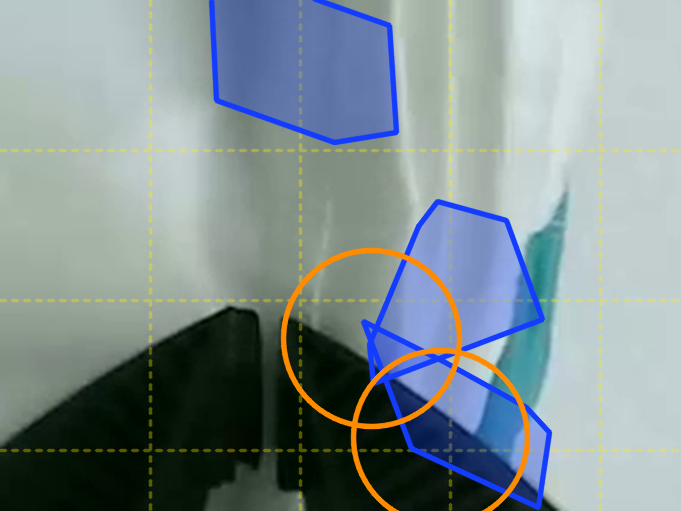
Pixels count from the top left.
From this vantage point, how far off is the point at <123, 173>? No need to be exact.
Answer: Approximately 153 millimetres.
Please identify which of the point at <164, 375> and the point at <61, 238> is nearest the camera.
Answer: The point at <164, 375>.
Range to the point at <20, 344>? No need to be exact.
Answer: Approximately 154 millimetres.
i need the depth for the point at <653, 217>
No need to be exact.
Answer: Approximately 198 millimetres.
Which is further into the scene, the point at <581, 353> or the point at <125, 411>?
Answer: The point at <581, 353>.
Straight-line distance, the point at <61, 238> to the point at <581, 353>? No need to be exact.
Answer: Approximately 96 millimetres.
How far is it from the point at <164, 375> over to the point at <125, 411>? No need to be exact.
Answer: Approximately 8 millimetres.
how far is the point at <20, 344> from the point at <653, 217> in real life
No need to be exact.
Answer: Approximately 113 millimetres.
